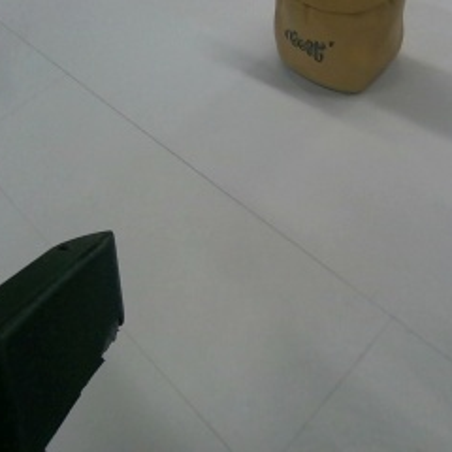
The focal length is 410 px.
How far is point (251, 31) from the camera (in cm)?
32.0
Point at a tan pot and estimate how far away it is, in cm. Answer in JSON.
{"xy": [336, 34], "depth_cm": 23.4}
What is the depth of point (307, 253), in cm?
21.6
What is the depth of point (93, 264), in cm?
8.0
